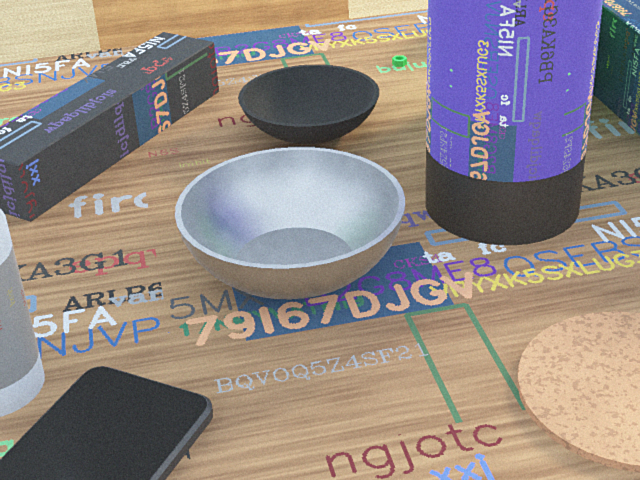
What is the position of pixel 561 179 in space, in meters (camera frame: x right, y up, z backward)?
(0.128, 0.032, -0.553)

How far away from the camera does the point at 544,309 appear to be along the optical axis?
52.0 cm

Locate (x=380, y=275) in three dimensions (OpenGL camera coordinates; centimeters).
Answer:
(3.2, -1.9, -55.0)

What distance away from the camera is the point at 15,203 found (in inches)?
23.88

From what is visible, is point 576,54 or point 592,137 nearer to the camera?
point 576,54

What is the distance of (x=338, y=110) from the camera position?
2.304 feet

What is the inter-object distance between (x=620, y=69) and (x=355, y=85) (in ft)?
0.56

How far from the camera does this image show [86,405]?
1.520 ft

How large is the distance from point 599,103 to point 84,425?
1.379 ft

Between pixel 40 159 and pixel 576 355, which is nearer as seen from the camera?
pixel 576 355

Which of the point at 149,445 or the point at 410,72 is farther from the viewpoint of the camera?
the point at 410,72

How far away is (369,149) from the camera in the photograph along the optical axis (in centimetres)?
66.5

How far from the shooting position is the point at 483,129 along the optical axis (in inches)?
20.99

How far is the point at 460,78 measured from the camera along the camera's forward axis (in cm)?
52.6

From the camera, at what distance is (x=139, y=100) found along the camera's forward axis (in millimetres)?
668

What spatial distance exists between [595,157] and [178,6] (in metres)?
1.71

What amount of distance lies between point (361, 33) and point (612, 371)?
426 millimetres

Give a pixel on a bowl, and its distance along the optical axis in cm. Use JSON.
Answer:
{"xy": [291, 220], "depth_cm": 58.6}
